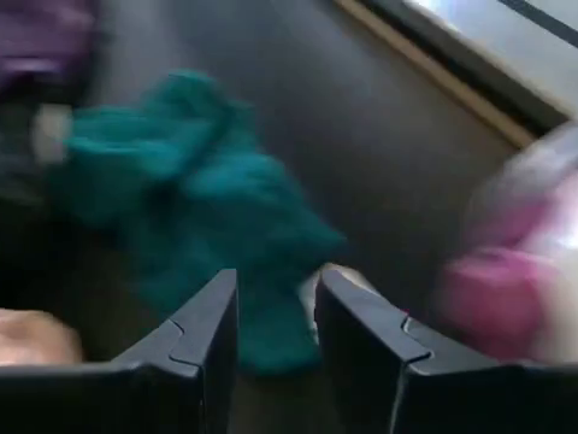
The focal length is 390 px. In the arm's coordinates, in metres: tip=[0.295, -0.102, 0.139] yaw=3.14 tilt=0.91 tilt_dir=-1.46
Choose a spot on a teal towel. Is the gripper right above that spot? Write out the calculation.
Teal towel: pixel (167, 179)
Spot straight below the gripper: (294, 378)
Offset right in the picture ≈ -0.075 m
Offset up in the picture ≈ 0.118 m
Picture right, in the arm's axes = (cos(yaw), sin(yaw)) = (cos(3.14), sin(3.14)) = (-1.000, 0.002)
Picture up, in the arm's axes = (-sin(yaw), cos(yaw)) = (-0.002, -1.000)
Move = offset right × picture right + offset up × picture up = -0.075 × (-1.000, 0.002) + 0.118 × (-0.002, -1.000) = (0.075, -0.118) m
Goal = tip + move = (0.295, -0.102) + (0.075, -0.118) = (0.370, -0.220) m
Length of the move = √(0.075² + (-0.118)²) = 0.140 m
Lined up (within 0.02 m)? 0.140 ≥ 0.02, so no
